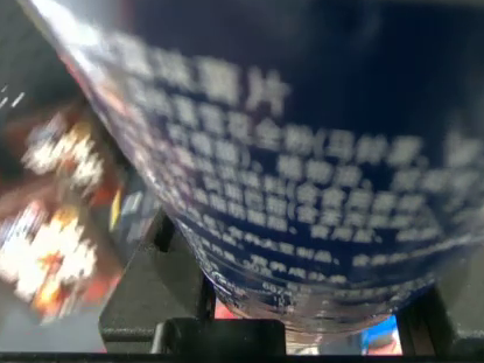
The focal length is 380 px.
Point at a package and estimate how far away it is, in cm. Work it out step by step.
Location: (39, 245)
Edges: (3, 282), (83, 205)
Apparent span = sqrt((83 - 3)^2 + (282 - 205)^2) = 111 px
Real span: about 9.6 cm
Depth = focal length * real span / apparent span = 380 * 9.6 / 111 = 32.9 cm
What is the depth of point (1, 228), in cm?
30.5
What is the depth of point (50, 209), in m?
0.311
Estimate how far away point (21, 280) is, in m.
0.334
